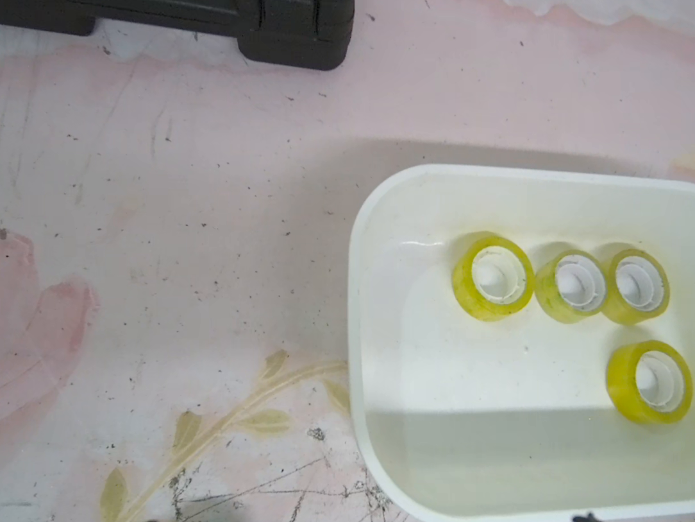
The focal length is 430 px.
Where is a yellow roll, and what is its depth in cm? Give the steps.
Location: (649, 375)
Edges: (606, 382), (692, 382)
Size in the image = 692 - 606 = 86 px
Physical size ≈ 5.6 cm
Distance = focal length · physical size / size in the image = 430 · 5.6 / 86 = 28.0 cm
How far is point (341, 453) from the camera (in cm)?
24.5
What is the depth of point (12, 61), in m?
0.268
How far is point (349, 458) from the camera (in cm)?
24.5
